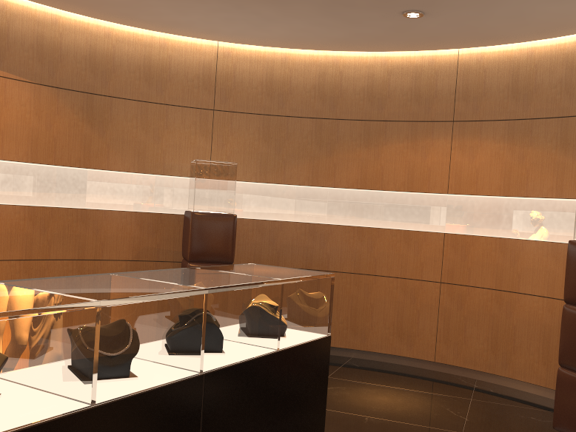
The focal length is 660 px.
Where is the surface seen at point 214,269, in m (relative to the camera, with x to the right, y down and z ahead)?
(-0.41, 0.30, 3.64)

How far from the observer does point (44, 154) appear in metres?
6.29

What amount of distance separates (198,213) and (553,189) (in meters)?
3.32

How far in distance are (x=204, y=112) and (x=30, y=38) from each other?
6.08ft

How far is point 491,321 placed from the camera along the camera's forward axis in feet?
21.2

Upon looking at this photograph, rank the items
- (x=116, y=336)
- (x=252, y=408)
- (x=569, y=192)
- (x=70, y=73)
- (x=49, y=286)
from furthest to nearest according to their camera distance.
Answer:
1. (x=70, y=73)
2. (x=569, y=192)
3. (x=252, y=408)
4. (x=49, y=286)
5. (x=116, y=336)

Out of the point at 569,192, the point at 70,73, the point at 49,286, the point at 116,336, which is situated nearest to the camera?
the point at 116,336

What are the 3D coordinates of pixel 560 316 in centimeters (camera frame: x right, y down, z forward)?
(248, 92, 595)

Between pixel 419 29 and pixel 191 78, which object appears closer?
pixel 419 29

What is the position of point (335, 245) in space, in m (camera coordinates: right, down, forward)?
(0.52, 0.32, 7.19)

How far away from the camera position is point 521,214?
6294 millimetres

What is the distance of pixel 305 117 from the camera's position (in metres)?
7.23

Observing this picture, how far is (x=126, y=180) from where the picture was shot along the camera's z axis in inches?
268

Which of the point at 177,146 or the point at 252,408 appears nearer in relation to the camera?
the point at 252,408

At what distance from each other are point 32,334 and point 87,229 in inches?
186

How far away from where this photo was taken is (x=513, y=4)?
5.21 meters

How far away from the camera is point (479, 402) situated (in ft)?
18.9

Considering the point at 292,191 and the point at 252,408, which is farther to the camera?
the point at 292,191

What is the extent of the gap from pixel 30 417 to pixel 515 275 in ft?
17.0

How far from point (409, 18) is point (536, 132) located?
5.42 ft

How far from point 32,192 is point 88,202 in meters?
0.56

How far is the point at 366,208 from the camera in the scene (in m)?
7.12

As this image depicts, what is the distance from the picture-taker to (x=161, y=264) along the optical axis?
7.00m
